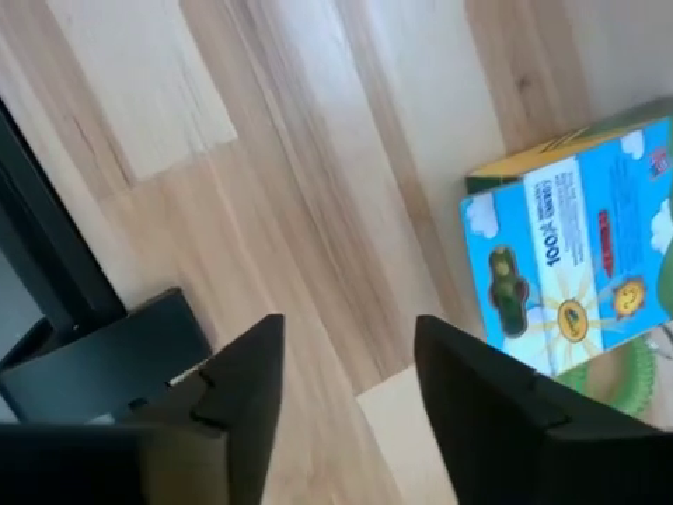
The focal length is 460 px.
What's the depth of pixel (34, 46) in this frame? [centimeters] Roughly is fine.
12 centimeters
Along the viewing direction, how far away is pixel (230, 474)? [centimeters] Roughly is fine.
6 centimeters
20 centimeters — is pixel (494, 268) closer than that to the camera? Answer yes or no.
Yes
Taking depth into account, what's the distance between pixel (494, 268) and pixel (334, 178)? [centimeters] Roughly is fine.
6 centimeters
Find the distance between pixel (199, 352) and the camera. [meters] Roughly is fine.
0.14 meters
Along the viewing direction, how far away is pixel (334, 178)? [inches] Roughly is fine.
6 inches
